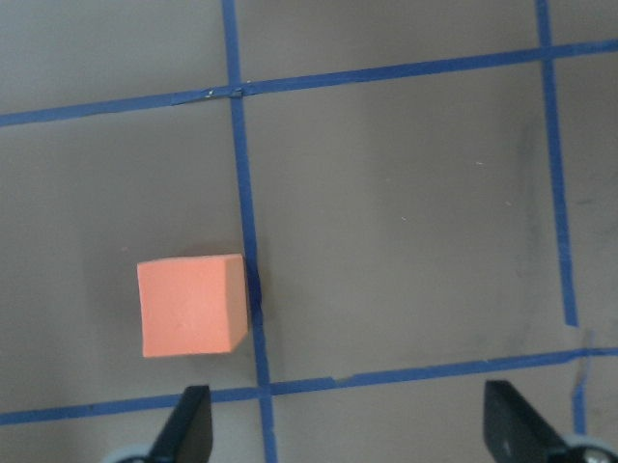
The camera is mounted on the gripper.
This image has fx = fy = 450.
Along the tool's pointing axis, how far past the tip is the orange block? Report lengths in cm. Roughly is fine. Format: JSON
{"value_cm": 13}
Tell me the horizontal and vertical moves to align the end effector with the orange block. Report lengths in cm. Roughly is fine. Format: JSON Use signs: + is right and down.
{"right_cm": -9, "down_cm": 0}
